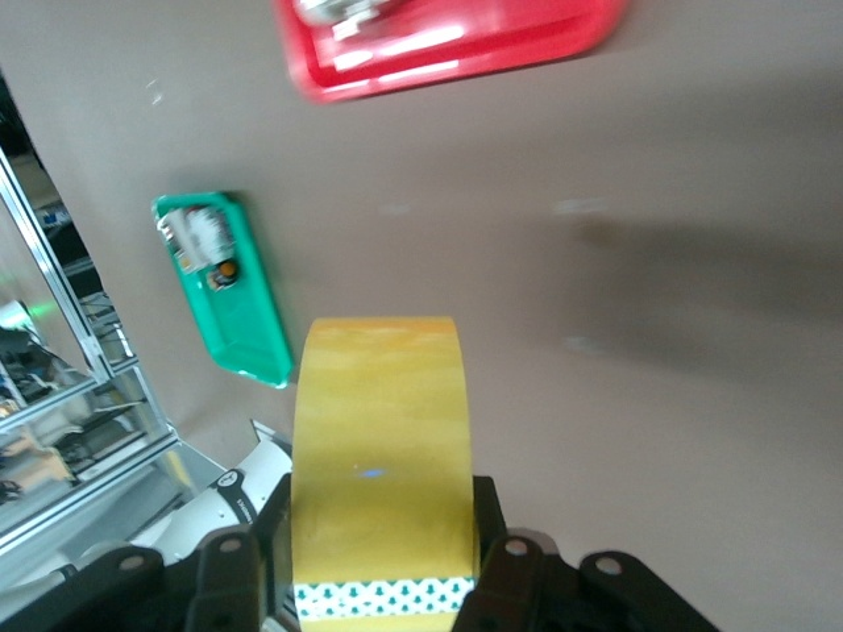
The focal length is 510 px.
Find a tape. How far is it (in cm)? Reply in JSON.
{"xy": [385, 543], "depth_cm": 14.1}
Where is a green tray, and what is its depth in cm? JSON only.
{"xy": [239, 321], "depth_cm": 91.2}
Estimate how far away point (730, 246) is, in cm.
35.9
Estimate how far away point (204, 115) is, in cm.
70.5
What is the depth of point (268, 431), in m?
1.067
